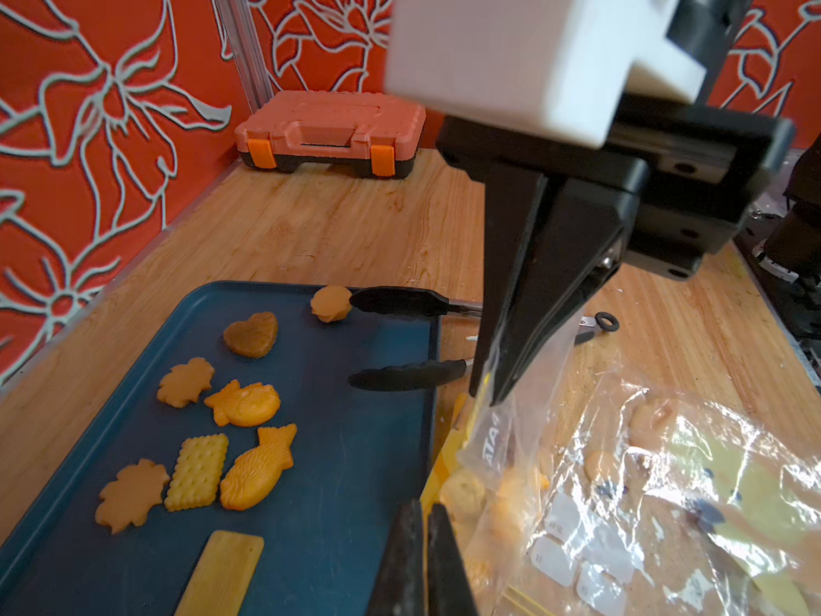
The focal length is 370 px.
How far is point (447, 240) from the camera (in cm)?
46.2
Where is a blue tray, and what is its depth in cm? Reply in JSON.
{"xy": [74, 587], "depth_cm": 22.7}
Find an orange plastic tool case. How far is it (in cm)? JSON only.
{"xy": [360, 130], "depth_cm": 54.5}
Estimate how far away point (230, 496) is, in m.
0.248
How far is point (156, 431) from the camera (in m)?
0.294
